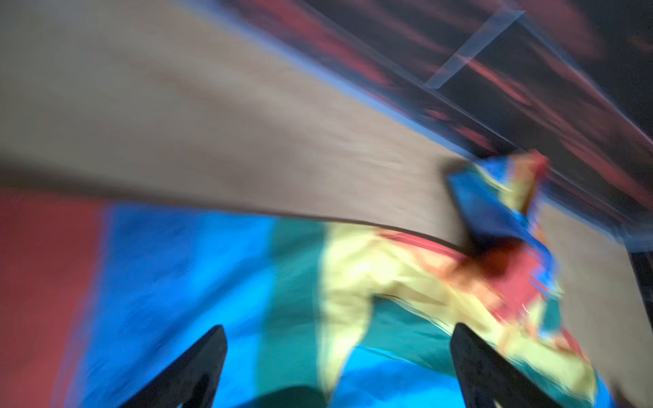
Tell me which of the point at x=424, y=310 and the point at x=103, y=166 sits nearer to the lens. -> That's the point at x=103, y=166.
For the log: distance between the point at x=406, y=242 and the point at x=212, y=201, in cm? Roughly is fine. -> Best guess: 22 centimetres.
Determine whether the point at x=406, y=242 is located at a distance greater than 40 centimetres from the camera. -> No.
